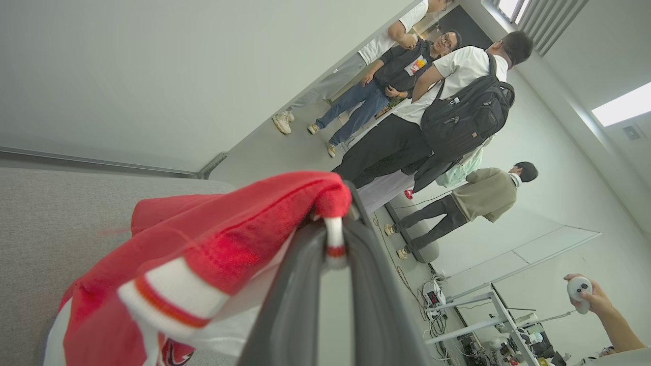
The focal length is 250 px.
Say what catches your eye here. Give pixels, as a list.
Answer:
- black backpack (468,117)
- small white controller (578,288)

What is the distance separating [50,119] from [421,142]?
53.56 inches

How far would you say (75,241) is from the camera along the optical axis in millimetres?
325

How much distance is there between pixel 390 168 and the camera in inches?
56.83

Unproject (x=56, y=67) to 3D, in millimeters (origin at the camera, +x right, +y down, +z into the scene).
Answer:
(-495, -201, 424)

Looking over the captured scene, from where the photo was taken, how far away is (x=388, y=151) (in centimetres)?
138.0

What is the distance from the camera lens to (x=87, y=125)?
21.76 inches

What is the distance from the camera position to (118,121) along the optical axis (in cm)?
58.3

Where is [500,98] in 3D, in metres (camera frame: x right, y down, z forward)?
(0.755, -0.340, 1.058)

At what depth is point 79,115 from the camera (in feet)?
1.720

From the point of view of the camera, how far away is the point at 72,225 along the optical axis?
13.14 inches

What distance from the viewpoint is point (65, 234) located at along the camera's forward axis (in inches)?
12.63
